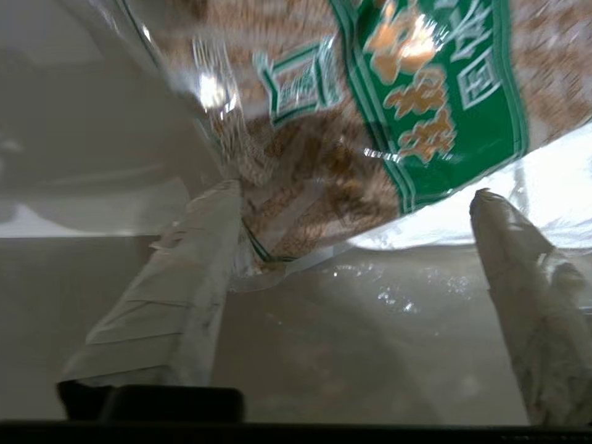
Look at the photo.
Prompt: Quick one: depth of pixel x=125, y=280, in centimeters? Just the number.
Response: 20.8

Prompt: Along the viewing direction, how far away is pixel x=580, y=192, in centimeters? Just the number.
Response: 23.5

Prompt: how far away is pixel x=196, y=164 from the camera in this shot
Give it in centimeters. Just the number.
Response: 21.5

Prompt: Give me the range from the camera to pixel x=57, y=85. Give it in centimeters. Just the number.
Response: 17.2

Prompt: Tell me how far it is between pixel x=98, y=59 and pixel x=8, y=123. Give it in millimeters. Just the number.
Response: 50

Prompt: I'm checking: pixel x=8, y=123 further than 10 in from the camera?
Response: nope

